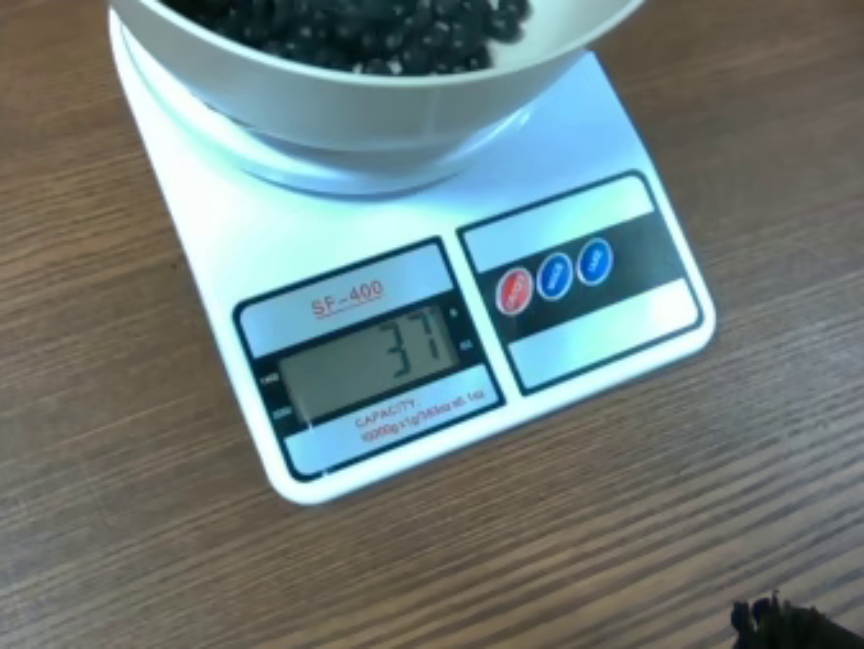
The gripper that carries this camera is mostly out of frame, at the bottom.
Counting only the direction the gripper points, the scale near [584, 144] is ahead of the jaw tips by 20.2 cm.
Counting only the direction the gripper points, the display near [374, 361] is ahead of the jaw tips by 14.9 cm.
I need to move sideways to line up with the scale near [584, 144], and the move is 6.7 cm to the right.
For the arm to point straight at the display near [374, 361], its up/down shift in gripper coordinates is 3.9 cm down.
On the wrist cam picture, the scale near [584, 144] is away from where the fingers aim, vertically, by 1.3 cm up.
